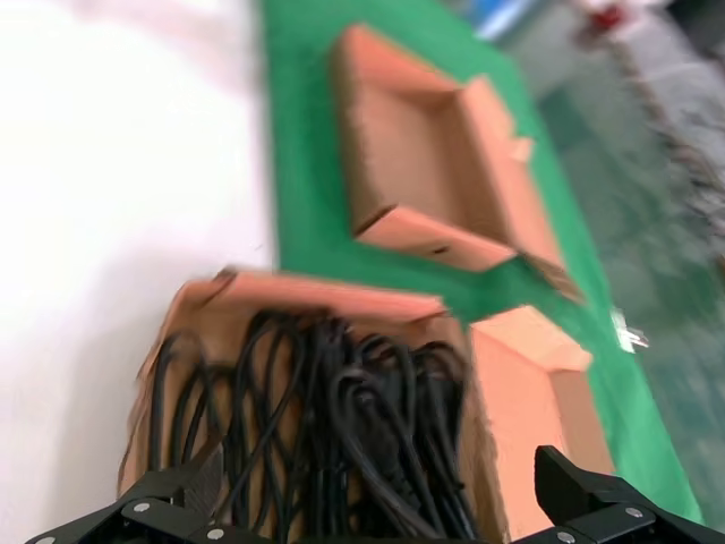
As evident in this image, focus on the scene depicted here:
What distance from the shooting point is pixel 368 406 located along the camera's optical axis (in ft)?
0.898

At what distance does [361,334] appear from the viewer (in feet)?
1.149

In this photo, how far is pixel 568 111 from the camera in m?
3.972

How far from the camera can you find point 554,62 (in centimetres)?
442.0

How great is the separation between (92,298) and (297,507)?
6.68 inches

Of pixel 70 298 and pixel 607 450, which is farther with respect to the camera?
pixel 607 450

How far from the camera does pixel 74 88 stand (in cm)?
30.6

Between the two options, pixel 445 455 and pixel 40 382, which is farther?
pixel 445 455

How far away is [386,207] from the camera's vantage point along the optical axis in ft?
1.178

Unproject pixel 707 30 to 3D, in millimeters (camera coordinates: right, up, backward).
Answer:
(3931, 2801, -5046)

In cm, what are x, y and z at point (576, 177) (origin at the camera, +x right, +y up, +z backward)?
(155.6, 71.3, -325.2)

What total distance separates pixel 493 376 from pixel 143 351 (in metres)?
0.279

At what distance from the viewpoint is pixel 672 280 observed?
10.899 feet

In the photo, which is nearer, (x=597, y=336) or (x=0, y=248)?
(x=0, y=248)

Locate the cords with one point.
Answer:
[340,441]

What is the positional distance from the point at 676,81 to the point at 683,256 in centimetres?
280.0

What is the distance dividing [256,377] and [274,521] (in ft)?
0.270

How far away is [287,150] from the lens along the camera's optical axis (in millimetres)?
393
